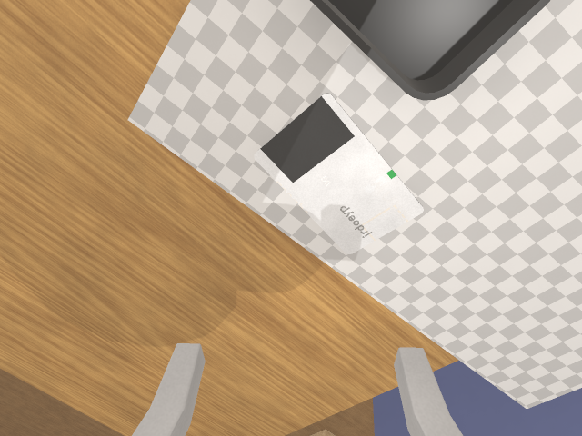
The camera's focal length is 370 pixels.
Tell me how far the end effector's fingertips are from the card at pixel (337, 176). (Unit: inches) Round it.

Something like 4 in.

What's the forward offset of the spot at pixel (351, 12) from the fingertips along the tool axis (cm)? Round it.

11 cm from the fingertips.

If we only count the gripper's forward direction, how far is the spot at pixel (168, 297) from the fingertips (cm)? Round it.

11 cm in the pointing direction.

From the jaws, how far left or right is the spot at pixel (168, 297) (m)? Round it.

Maybe 0.10 m left.

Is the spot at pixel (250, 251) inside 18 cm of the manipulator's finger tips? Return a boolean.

true

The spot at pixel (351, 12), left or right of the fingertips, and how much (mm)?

Something like 20 mm right.

